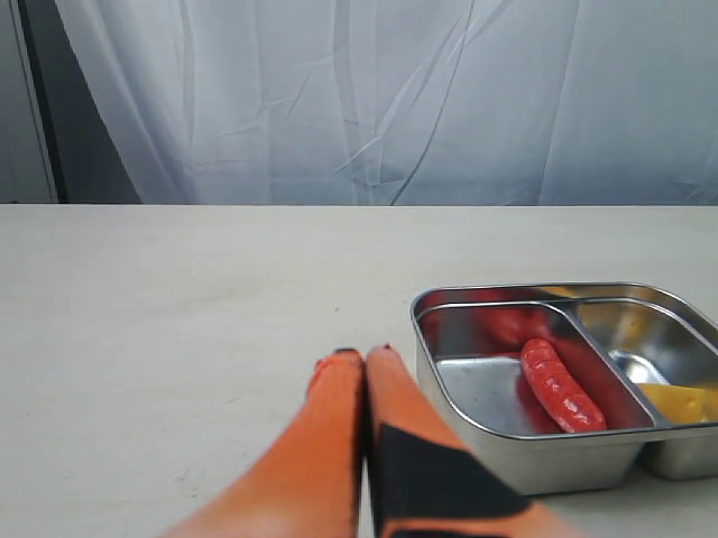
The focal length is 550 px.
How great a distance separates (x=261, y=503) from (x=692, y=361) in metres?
0.419

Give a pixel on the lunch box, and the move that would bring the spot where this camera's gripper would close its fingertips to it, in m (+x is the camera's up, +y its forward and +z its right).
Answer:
(426, 308), offset (-0.016, 0.287, 0.049)

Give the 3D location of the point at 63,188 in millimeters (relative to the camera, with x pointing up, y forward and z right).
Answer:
(95, 970, -512)

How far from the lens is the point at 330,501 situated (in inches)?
2.54

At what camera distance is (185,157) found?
0.713m

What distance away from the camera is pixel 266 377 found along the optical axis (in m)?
0.400

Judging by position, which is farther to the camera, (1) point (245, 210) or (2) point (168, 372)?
(1) point (245, 210)

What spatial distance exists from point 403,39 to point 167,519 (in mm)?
563

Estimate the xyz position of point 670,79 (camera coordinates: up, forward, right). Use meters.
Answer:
(0.209, 0.708, 0.396)

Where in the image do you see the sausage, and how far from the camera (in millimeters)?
[560,387], 374 millimeters

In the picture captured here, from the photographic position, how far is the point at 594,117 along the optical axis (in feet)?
2.374

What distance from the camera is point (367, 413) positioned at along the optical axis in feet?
0.322

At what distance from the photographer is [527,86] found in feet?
2.303

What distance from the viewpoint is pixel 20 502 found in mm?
302

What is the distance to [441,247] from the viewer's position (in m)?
0.592

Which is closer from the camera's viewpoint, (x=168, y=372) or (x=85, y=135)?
(x=168, y=372)

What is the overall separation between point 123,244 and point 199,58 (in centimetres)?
24.4

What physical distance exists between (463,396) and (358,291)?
0.486 ft

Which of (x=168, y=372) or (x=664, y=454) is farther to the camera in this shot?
(x=168, y=372)
